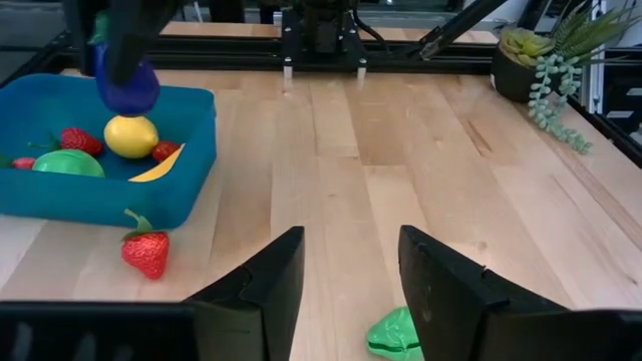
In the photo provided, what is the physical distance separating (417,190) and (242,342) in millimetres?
294

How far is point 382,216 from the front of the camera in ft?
0.972

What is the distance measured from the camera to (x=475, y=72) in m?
0.500

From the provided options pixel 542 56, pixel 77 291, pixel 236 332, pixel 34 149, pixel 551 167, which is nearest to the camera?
pixel 236 332

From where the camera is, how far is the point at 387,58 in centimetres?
47.6

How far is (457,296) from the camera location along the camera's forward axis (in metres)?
0.067

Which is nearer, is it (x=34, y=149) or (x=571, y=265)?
(x=571, y=265)

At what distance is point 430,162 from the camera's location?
351 millimetres

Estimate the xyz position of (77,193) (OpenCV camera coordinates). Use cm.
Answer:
(-18.1, 0.7, 23.6)

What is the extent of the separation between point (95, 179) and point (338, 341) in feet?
0.657

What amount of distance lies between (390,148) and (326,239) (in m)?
0.142

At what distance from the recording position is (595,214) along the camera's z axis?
1.032 feet

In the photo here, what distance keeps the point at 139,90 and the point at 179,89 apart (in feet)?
0.336

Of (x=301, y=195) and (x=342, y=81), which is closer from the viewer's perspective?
(x=301, y=195)

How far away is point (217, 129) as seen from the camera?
368mm

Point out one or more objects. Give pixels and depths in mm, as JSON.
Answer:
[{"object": "green cap", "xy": [101, 27], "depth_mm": 191}, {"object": "loose strawberry", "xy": [146, 252], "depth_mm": 228}, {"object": "lemon", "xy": [131, 137], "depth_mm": 298}]

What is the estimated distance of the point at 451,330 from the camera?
0.070 m

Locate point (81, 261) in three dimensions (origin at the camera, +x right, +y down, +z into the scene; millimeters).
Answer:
(-186, 59, 246)
